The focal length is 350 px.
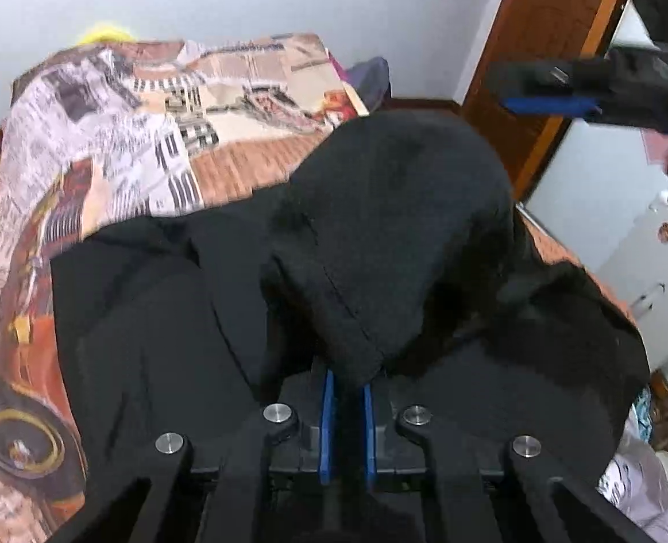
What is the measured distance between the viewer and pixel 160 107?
0.512 m

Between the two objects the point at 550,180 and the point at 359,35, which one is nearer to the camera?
the point at 550,180

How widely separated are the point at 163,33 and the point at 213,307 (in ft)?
4.489

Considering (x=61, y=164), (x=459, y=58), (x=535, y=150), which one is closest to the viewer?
(x=61, y=164)

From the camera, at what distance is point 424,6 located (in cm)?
145.6

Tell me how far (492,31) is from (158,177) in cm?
220.5

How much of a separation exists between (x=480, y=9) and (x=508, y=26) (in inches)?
8.48

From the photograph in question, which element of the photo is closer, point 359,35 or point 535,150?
point 535,150

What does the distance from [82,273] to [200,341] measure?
0.156 m

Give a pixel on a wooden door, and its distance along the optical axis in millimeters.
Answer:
[553,2], 1213 millimeters

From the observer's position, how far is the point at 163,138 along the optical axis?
382mm

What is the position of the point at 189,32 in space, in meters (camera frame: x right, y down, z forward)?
(-0.601, -0.951, 1.095)

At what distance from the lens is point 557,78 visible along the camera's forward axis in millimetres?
116

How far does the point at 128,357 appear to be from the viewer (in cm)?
23.1

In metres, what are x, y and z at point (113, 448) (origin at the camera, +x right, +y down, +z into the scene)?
(-0.153, 0.123, 0.186)

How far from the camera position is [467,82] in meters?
1.975

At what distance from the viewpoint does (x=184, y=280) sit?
0.901 feet

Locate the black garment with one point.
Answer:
(386, 232)

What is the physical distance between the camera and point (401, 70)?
69.94 inches
